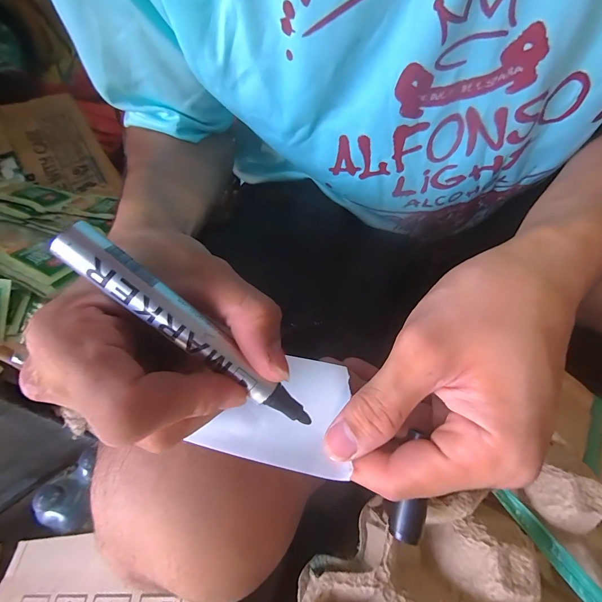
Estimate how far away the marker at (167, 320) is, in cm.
12.9
